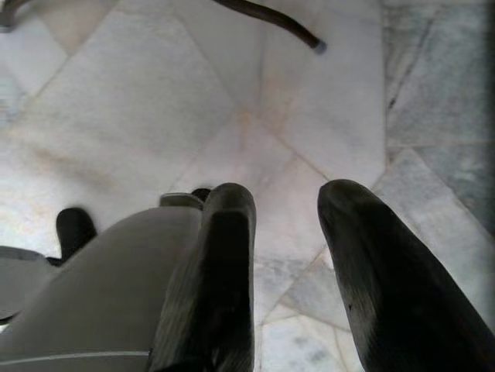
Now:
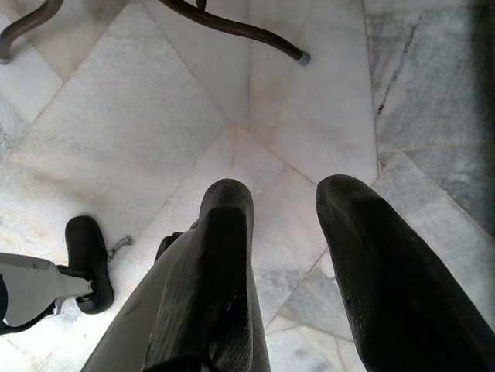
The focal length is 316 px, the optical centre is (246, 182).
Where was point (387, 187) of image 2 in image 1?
[393, 183]
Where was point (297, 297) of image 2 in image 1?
[298, 287]
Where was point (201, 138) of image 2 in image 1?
[210, 122]
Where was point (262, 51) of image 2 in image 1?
[277, 36]
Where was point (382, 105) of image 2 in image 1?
[394, 99]
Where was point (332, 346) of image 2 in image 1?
[331, 335]
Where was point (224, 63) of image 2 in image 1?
[237, 46]
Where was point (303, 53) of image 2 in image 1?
[319, 41]
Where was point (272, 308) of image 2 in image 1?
[274, 296]
